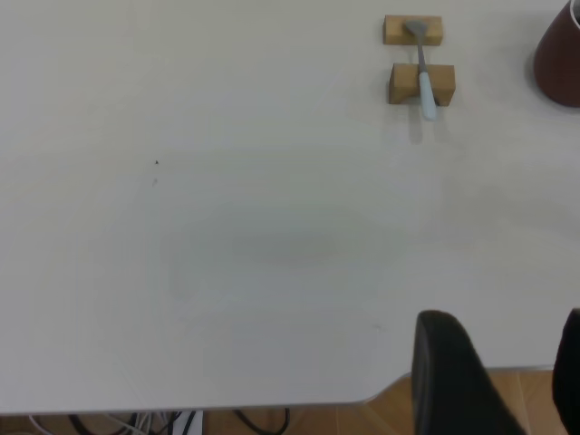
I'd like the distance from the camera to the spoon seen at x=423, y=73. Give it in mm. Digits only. 548
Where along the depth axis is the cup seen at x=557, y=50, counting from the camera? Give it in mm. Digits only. 540
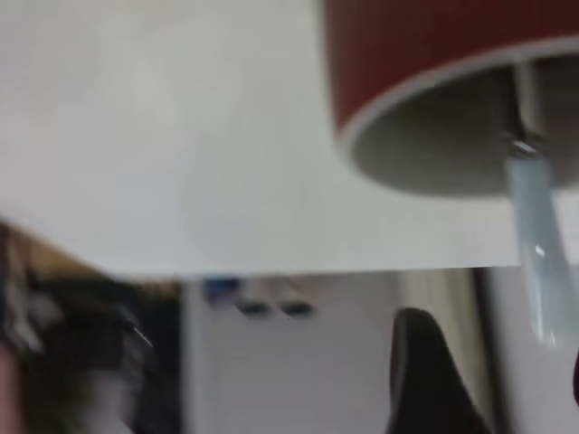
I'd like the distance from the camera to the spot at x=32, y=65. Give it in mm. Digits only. 272
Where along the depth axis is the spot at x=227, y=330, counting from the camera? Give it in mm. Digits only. 1740
